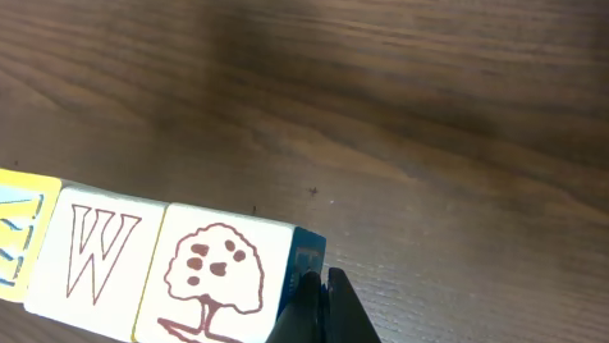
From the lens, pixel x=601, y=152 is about 8 inches away.
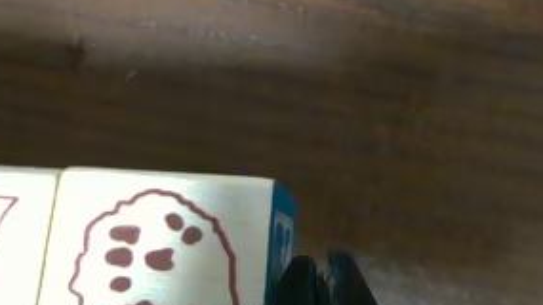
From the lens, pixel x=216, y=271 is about 3 inches away.
